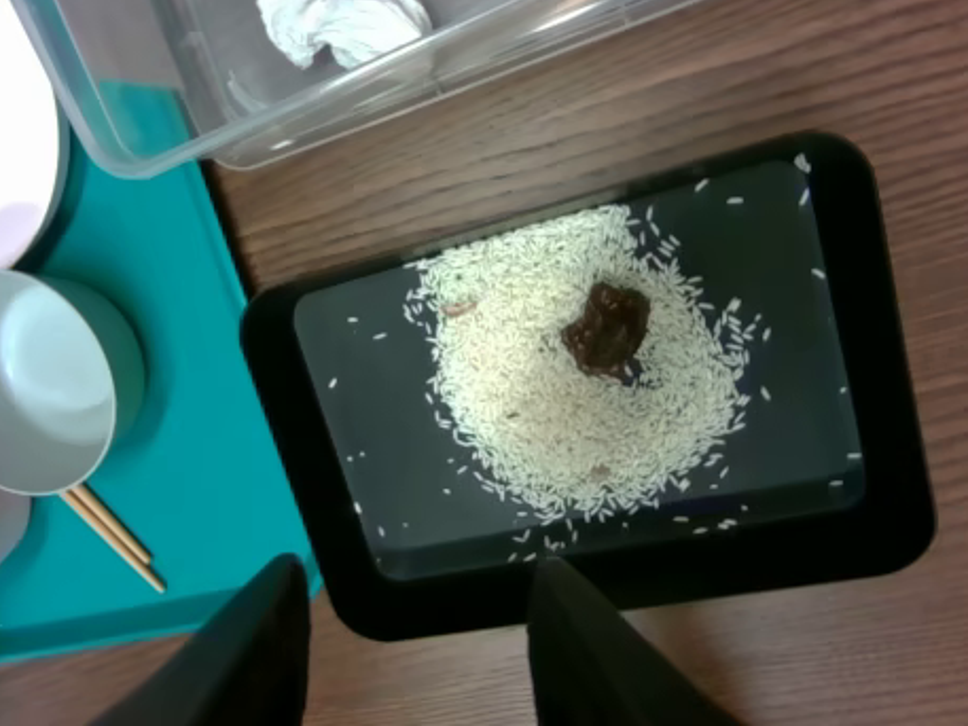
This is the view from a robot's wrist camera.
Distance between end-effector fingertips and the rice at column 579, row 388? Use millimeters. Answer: 247 millimeters.
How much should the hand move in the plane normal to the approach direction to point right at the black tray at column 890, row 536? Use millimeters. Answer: 204 millimeters right, 127 millimeters down.
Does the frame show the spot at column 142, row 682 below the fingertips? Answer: Yes.
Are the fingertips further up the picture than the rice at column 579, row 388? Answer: No.
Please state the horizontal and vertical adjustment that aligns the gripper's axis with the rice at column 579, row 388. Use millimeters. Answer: 77 millimeters right, 85 millimeters down.
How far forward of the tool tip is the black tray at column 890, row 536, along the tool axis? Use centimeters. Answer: 16.3 centimeters.
